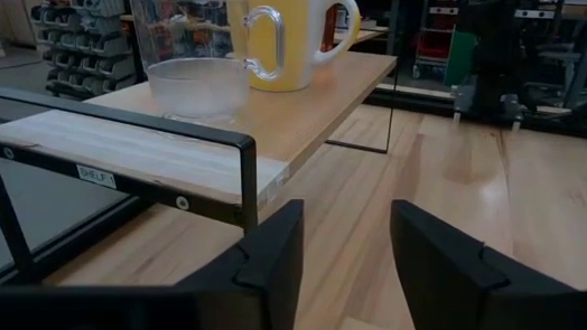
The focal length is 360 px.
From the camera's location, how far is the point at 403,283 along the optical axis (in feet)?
0.307

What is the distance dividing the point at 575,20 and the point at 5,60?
5334 millimetres

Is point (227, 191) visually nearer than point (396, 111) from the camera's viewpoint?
Yes

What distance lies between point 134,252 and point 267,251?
1.001 ft

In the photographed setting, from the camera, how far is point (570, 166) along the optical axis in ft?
1.703

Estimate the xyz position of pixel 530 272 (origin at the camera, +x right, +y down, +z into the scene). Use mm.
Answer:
(42, 19, 61)

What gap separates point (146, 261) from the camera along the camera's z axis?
0.328 meters

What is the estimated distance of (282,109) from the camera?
29.2 cm

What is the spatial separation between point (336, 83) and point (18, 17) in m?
5.098

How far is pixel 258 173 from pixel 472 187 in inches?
14.58

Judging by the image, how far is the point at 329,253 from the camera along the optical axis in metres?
0.342

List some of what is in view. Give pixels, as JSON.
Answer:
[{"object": "glass cup", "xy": [202, 64]}, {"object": "mug", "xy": [280, 24]}]

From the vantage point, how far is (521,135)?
0.624 m

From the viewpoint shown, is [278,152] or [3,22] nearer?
[278,152]

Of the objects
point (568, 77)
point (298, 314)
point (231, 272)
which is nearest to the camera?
point (231, 272)

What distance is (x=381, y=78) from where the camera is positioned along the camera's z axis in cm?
41.3

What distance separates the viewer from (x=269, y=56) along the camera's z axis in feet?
1.021

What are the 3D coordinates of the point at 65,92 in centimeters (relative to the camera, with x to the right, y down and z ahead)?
(-209.0, -67.3, 347.1)
